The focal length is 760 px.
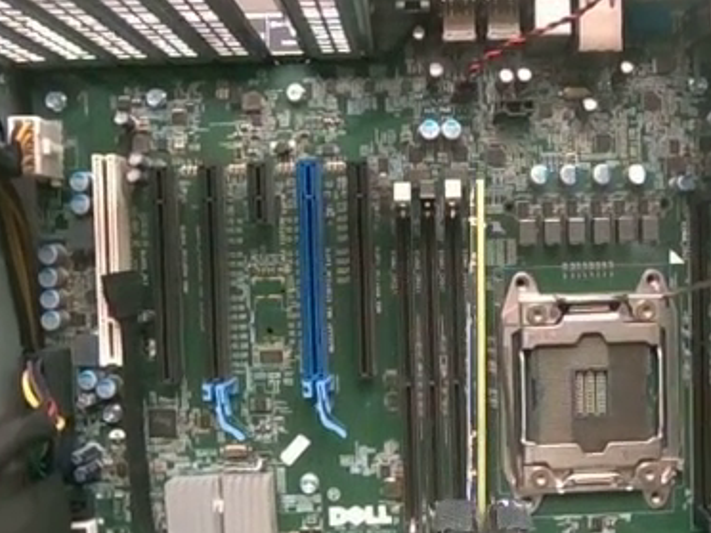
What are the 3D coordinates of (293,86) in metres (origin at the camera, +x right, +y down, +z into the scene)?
(-0.025, -0.075, 0.320)

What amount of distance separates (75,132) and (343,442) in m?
0.172

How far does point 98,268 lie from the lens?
0.314 metres

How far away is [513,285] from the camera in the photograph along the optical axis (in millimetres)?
314

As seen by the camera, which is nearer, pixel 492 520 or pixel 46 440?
pixel 492 520

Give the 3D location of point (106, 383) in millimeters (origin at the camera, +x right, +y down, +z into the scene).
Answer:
(-102, 48, 322)

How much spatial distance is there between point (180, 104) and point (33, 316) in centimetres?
10.8

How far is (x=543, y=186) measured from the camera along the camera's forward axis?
0.313 metres

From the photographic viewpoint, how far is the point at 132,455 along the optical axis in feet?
1.057

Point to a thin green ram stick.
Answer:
(480, 346)

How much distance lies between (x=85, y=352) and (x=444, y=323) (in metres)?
0.151

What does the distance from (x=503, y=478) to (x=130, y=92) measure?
0.227 m

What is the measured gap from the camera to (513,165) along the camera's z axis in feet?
1.031

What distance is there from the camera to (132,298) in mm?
310

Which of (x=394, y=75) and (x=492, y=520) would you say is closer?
(x=492, y=520)

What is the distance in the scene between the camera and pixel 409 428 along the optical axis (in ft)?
1.036

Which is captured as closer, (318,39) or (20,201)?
(318,39)

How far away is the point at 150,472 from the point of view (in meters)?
0.329
